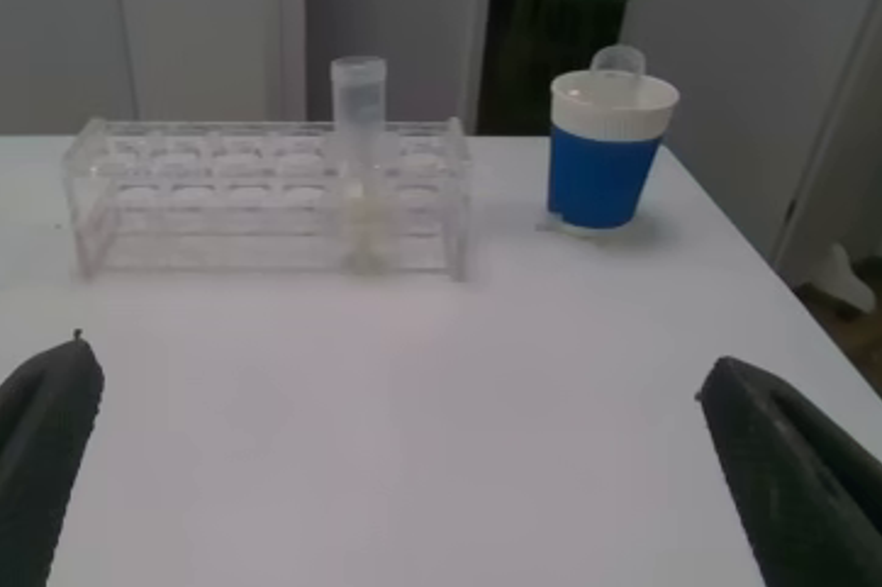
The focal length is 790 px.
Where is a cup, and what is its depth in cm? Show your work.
Location: (615, 105)
Endpoints: (611, 228), (616, 48)
Size in the image = sqrt((616 - 611)^2 + (228 - 48)^2) = 180 px
Physical size: about 11.4 cm
Depth = focal length * physical size / size in the image = 790 * 11.4 / 180 = 50.0 cm
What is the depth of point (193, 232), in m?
0.51
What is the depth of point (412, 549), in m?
0.32
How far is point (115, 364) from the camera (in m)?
0.42
